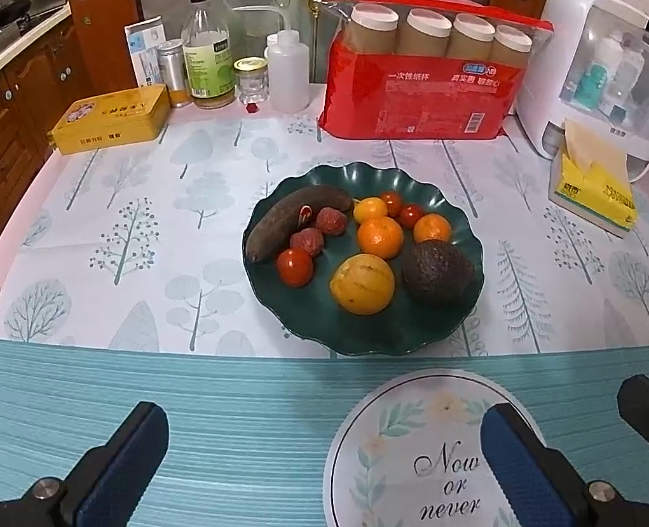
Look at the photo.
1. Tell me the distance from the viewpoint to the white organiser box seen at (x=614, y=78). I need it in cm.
45.7
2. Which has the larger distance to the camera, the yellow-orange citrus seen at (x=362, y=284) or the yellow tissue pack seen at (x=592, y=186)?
yellow tissue pack
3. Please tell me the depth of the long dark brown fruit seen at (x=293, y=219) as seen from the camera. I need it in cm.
38.5
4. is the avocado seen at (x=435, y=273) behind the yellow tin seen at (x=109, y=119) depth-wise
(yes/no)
No
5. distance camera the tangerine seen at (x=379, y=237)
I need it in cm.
37.2
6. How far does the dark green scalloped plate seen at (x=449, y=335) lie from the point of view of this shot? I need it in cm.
35.4
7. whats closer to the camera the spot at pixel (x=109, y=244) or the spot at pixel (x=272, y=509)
spot at pixel (x=272, y=509)
